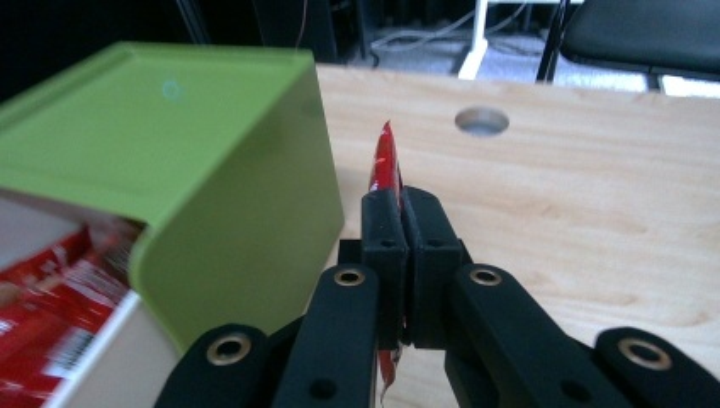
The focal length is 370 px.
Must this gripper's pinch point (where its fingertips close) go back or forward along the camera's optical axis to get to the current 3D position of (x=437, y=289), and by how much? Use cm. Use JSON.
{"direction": "back", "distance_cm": 3.4}

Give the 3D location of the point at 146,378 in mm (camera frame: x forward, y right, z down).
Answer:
(119, -69, 57)

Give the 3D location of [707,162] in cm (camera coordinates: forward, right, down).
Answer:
(28.3, 26.8, -3.2)

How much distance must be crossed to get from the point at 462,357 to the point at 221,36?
171.1cm

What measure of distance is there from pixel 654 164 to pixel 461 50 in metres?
1.664

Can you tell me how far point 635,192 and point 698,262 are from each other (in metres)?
0.063

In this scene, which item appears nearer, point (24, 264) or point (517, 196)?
point (24, 264)

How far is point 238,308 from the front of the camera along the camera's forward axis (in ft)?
0.518

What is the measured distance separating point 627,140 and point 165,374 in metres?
0.365

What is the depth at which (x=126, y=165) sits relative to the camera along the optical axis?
14.1 centimetres

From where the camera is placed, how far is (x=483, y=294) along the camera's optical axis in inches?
2.61

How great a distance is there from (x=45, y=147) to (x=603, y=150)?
0.370 m

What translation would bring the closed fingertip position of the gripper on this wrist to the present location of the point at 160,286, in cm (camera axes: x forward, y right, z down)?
(0.1, -7.0, 1.9)

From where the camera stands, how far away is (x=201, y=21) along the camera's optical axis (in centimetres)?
140.3

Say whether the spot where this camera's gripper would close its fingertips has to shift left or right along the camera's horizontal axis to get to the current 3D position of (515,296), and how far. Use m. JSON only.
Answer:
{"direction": "right", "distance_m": 0.019}

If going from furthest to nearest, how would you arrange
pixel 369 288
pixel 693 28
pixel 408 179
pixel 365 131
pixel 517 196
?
pixel 693 28 > pixel 365 131 > pixel 408 179 > pixel 517 196 > pixel 369 288

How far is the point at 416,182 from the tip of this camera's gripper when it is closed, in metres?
0.195

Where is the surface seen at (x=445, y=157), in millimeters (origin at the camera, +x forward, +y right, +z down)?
(320, 75, -40)

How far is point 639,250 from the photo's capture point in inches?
9.26

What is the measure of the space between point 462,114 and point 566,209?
14.5cm

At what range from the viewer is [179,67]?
0.682 ft

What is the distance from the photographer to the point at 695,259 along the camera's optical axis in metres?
0.227

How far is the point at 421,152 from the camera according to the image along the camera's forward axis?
328 mm

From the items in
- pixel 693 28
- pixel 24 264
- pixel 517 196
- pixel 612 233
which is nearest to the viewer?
pixel 24 264

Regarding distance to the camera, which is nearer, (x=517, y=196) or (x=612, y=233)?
(x=612, y=233)

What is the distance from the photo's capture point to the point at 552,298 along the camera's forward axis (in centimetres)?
21.9

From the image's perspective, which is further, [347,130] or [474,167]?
[347,130]
